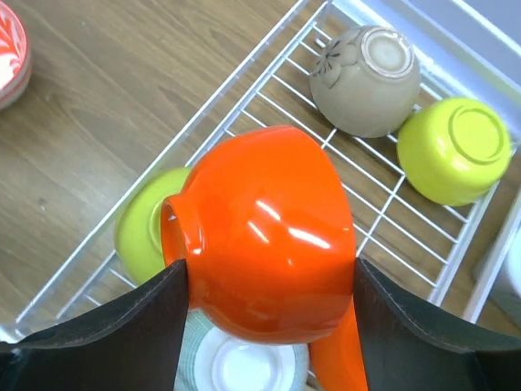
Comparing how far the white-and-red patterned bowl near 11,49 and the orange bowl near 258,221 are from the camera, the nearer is the orange bowl.
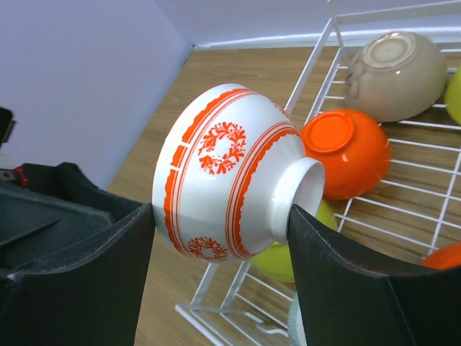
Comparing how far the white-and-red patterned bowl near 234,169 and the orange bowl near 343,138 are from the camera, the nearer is the white-and-red patterned bowl.
